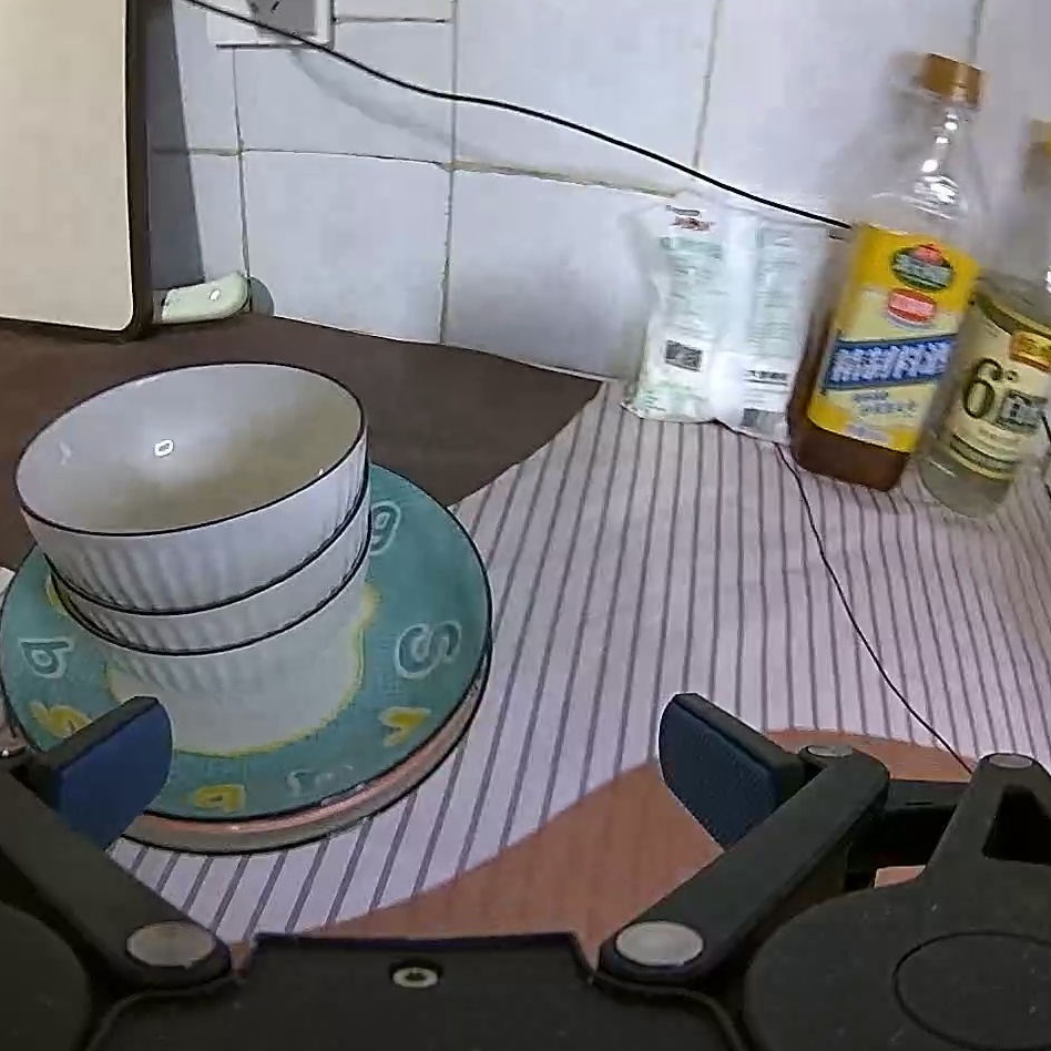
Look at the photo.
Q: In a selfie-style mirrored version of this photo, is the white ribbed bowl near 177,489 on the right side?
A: yes
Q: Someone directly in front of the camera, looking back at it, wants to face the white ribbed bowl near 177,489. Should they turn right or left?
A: right
